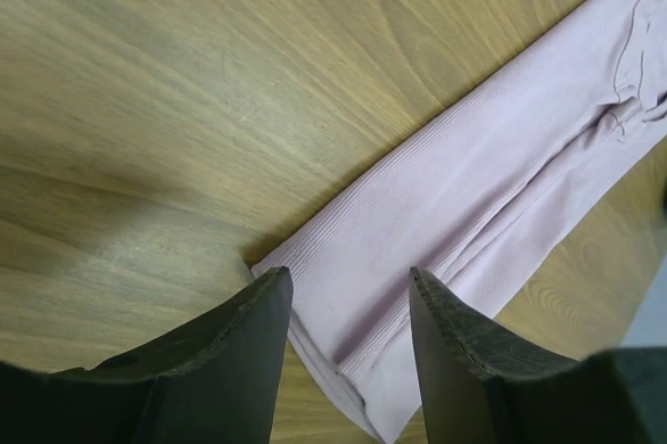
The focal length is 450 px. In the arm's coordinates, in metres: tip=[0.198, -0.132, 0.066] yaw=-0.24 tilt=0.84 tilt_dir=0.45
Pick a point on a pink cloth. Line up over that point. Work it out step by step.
Pink cloth: at (476, 197)
Going straight down, the gripper lands at: (256, 223)
Gap right in the image ≈ 0.155 m
Gap up in the image ≈ -0.023 m, after correcting for the viewing angle (in raw pixels, the point is above the landing spot)
Image right, in the arm's axes = (cos(yaw), sin(yaw)) = (cos(-0.24), sin(-0.24)) = (0.971, -0.238)
Image up, in the arm's axes = (-sin(yaw), cos(yaw)) = (0.238, 0.971)
Move = gap right * image right + gap up * image up = 0.155 * (0.971, -0.238) + (-0.023) * (0.238, 0.971) = (0.145, -0.059) m
Target = tip + move = (0.198, -0.132) + (0.145, -0.059) = (0.343, -0.191) m
Distance to move = sqrt(0.145^2 + (-0.059)^2) = 0.157 m
Already lined up (within 0.02 m)? 0.157 >= 0.02, so no
